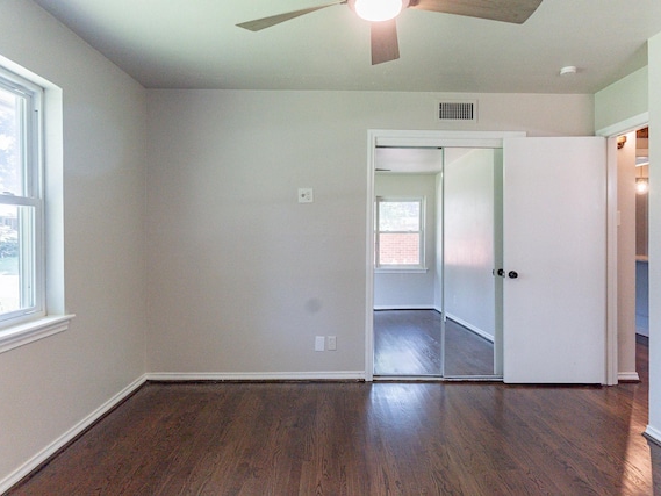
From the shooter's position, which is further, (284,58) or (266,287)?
(266,287)

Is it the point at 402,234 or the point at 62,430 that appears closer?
the point at 62,430

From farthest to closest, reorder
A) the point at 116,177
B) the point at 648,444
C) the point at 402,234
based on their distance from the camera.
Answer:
the point at 402,234 > the point at 116,177 > the point at 648,444

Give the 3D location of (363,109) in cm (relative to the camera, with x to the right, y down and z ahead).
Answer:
(27, -114, 310)

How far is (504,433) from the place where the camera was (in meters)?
2.27

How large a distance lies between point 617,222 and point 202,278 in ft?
11.2

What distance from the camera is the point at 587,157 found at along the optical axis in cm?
291

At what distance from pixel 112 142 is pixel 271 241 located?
1.31m

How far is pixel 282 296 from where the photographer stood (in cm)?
314

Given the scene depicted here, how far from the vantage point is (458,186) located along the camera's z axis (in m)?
3.64

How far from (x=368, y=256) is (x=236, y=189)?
122 centimetres

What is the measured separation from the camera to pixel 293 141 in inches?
122

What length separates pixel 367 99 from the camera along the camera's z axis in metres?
3.09

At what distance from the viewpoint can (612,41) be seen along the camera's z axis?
2.22 m

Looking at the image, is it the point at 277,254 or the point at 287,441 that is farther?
the point at 277,254

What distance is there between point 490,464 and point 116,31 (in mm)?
3217

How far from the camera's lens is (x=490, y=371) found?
3195mm

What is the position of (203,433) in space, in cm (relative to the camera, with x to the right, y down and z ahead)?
(-77, 113, 232)

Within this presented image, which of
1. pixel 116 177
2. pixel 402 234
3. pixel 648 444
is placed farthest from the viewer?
pixel 402 234

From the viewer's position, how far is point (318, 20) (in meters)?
2.10

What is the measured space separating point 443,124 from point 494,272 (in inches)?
52.6

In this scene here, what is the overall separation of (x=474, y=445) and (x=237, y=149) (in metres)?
2.70

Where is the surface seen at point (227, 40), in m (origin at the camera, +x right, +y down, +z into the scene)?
(-0.63, -1.27, 2.32)
